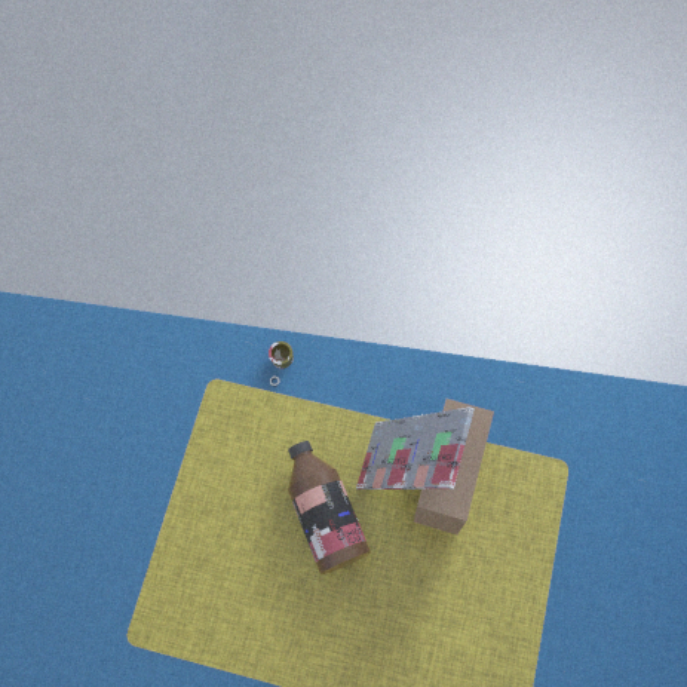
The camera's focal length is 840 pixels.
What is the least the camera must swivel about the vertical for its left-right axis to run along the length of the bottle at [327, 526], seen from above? About 68 degrees.
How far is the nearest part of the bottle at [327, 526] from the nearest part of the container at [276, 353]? About 4.6 inches.
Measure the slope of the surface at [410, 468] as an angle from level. About 60 degrees.
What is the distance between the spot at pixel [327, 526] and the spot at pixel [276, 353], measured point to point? About 10.5 inches.
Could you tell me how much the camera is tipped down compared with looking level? About 71 degrees.
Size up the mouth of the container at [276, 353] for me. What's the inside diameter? About 1.0 inches.
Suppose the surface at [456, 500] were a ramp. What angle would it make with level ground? About 0 degrees.
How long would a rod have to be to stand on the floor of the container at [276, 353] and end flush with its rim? About 0.8 inches.
